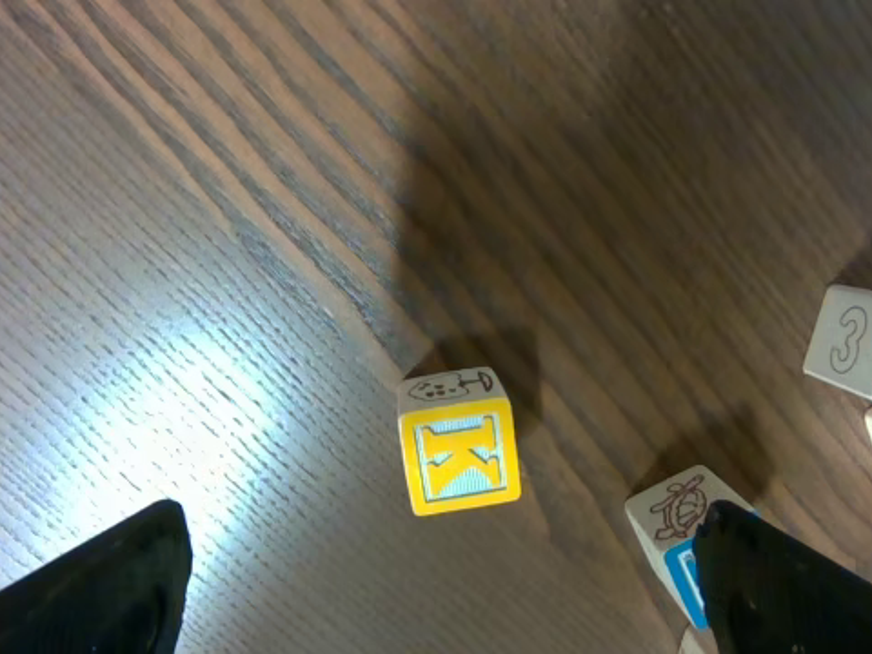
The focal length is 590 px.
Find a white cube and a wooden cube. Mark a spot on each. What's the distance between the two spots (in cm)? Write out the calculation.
White cube: pixel (665, 509), depth ≈ 18.3 cm
Wooden cube: pixel (456, 424), depth ≈ 15.4 cm
Difference across the image ≈ 7.3 cm
Depth difference = 18.3 − 15.4 = 2.9 cm
Straight-line distance = √(difference across the image² + depth difference²) = √(7.3² + 2.9²) = 7.9 cm
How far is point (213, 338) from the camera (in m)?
0.175
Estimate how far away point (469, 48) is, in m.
0.163
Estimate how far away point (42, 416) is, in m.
0.176
